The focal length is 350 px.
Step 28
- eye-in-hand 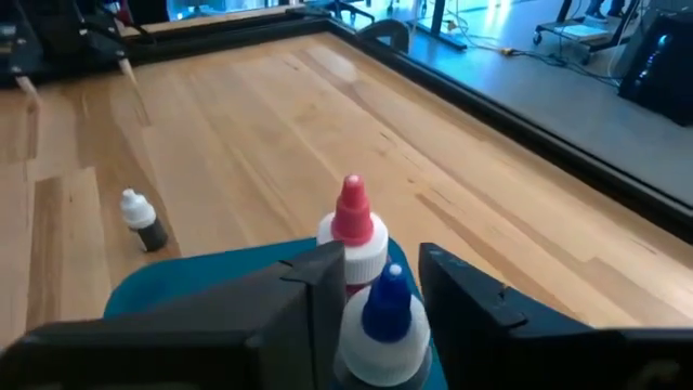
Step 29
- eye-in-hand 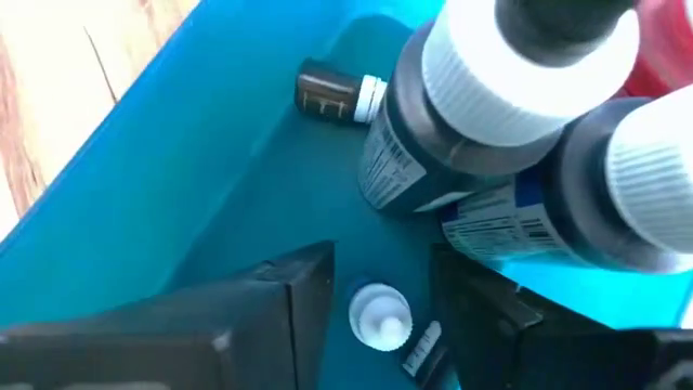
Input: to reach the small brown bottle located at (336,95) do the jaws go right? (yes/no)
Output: no
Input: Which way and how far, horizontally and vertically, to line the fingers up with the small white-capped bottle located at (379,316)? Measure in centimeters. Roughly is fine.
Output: left: 0 cm, down: 1 cm
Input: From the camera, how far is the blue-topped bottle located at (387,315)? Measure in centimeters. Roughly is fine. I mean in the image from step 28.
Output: 9 cm
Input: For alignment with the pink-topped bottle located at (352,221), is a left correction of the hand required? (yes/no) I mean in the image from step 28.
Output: yes
